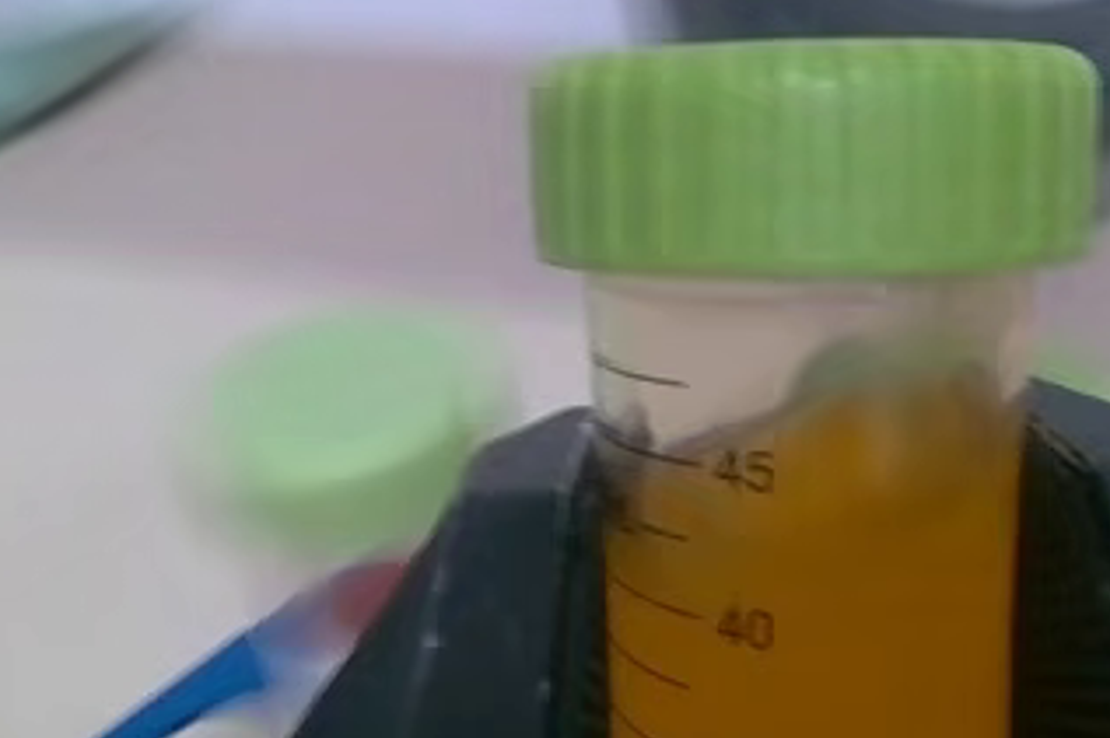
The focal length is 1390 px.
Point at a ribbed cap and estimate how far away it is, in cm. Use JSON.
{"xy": [758, 159], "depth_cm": 7.1}
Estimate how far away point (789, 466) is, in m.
0.076
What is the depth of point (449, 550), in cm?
7.3
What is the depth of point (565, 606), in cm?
7.0
